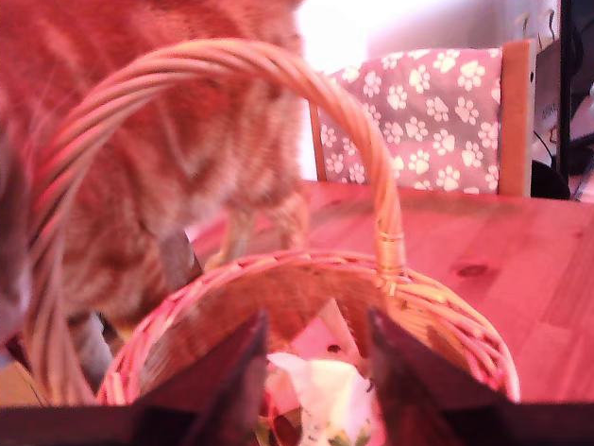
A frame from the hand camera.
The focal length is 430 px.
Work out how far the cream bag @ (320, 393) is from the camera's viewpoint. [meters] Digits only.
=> 0.175
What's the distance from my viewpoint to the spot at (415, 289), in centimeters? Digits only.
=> 22.6
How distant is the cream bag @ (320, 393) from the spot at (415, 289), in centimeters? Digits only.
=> 8.1
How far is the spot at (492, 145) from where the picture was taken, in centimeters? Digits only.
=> 50.6
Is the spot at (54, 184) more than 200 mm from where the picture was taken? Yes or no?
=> no
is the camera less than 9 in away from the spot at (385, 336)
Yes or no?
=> yes
